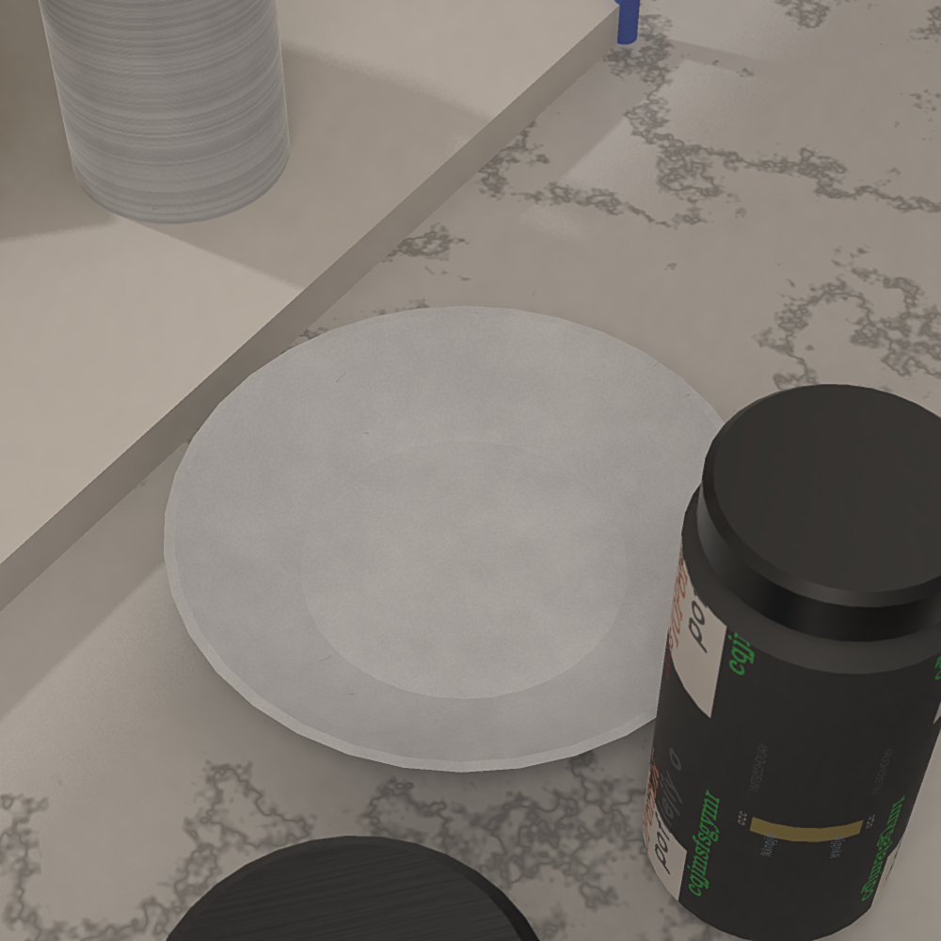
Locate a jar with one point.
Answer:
(800,663)

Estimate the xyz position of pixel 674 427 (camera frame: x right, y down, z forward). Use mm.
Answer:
(58, -12, 532)

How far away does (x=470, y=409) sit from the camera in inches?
21.71

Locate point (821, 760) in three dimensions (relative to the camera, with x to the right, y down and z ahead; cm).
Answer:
(7.2, 5.9, 38.1)

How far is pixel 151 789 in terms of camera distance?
1.561 feet

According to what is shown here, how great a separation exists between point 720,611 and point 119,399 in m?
0.237

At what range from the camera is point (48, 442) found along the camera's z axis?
531 mm

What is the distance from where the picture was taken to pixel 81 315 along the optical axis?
0.565 metres

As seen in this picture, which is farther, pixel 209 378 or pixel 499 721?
pixel 209 378

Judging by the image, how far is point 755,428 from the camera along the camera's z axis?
0.372 metres

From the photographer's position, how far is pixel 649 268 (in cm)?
60.4

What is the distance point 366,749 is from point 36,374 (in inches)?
6.66

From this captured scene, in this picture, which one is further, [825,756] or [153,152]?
[153,152]

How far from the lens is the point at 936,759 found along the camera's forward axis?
1.582 ft

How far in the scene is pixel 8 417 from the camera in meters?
0.538

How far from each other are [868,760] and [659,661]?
4.16 inches

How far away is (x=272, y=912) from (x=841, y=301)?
331 mm

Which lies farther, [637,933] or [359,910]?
[637,933]
